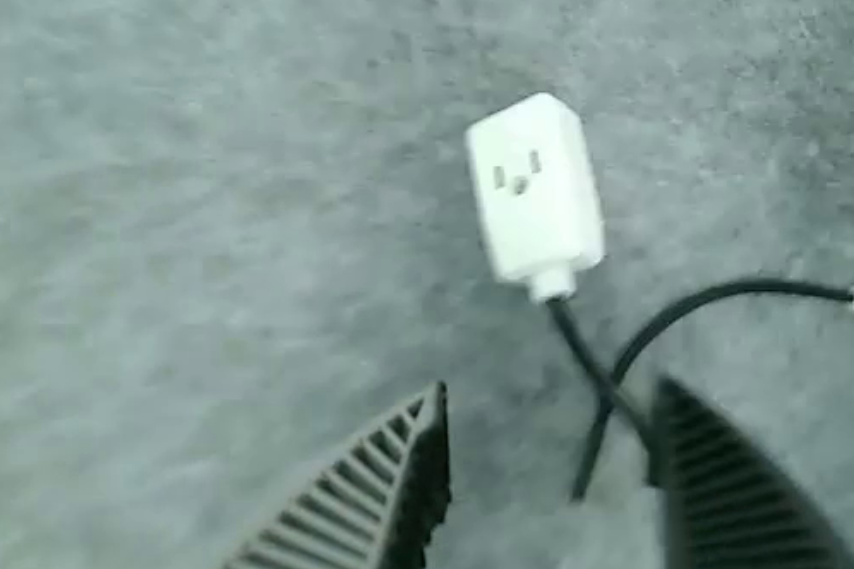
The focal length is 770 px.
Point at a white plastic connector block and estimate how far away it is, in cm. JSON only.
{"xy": [541, 218], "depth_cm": 20.9}
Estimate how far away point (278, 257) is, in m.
0.213
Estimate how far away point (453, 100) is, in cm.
24.5
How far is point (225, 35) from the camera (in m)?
0.235
